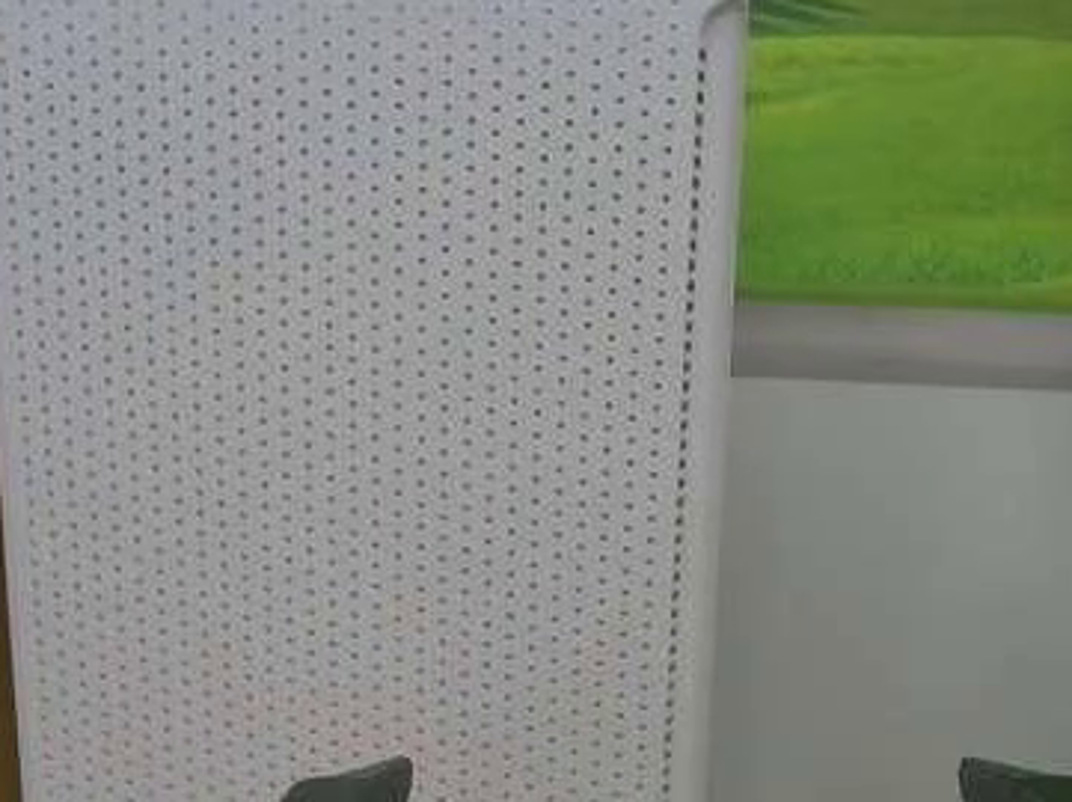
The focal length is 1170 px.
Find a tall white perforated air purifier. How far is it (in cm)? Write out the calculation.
Position in the image: (363, 161)
Edge pixels: (4, 510), (714, 510)
Size in the image = 714 - 4 = 710 px
Actual size ≈ 54.1 cm
Depth = focal length × actual size / size in the image = 1170 × 54.1 / 710 = 89.2 cm
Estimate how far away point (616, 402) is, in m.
0.830
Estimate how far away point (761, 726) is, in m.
1.428
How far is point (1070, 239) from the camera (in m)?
1.268
